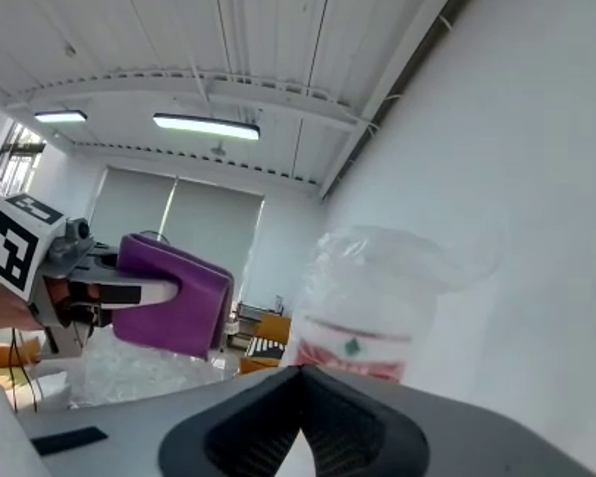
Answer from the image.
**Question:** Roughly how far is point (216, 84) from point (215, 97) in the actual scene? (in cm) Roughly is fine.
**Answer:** 13 cm

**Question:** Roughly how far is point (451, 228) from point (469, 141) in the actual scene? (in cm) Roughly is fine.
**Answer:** 36 cm

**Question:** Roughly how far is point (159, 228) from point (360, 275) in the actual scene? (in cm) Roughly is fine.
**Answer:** 412 cm

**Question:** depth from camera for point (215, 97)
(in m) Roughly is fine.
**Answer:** 1.89 m

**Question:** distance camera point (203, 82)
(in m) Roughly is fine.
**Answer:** 1.79 m

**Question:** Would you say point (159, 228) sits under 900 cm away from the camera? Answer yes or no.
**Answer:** yes

